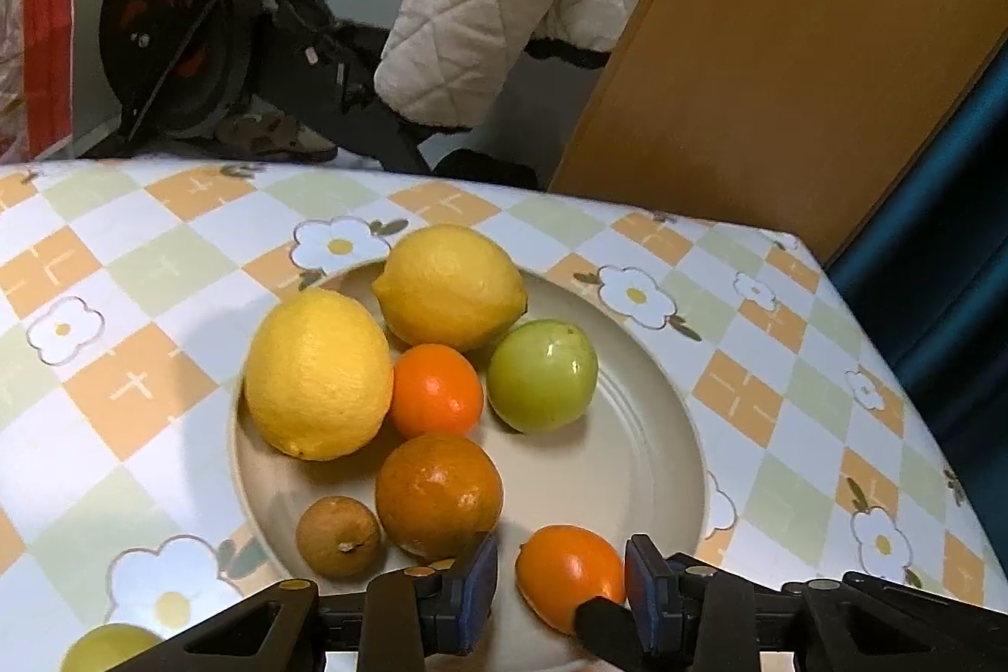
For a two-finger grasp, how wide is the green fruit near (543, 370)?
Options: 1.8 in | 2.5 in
1.8 in
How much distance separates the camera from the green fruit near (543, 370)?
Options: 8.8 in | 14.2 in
8.8 in
